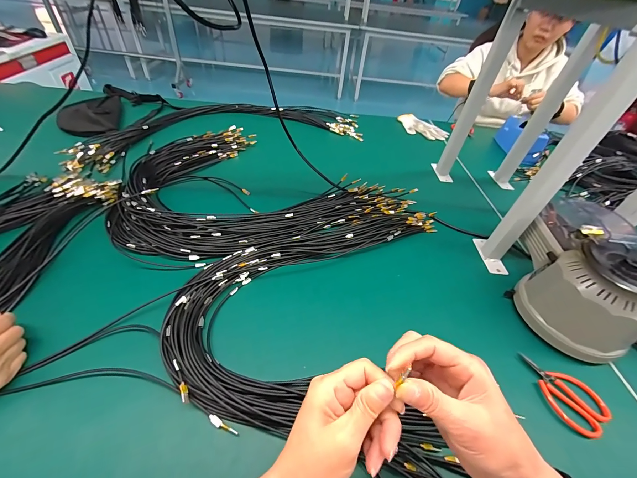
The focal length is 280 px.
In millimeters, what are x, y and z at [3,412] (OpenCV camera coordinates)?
(-387, 213, 340)

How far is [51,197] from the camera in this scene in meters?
0.602

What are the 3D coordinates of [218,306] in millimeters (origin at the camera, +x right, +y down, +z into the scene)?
(-163, 109, 452)

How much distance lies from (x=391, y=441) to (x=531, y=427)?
1.274 feet

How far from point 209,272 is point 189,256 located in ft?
0.202

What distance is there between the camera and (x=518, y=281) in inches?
20.62

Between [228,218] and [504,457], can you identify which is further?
[228,218]

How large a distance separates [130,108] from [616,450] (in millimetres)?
1437

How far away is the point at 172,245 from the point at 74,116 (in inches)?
26.07

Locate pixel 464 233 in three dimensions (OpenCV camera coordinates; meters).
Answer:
(0.340, -0.014, 0.648)

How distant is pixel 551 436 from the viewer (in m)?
0.415

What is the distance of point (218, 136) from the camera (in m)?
0.840

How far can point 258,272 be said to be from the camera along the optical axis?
0.505m

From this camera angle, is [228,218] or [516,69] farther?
[516,69]

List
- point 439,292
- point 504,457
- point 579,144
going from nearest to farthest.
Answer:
1. point 504,457
2. point 579,144
3. point 439,292

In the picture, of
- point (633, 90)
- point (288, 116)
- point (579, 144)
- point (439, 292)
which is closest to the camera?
point (633, 90)

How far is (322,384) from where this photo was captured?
0.213 metres

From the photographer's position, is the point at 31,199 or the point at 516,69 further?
the point at 516,69

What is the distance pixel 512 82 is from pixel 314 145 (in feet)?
2.506

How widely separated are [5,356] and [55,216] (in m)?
0.283

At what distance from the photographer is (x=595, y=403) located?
0.390 m

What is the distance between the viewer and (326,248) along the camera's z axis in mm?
546

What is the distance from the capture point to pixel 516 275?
0.544 m
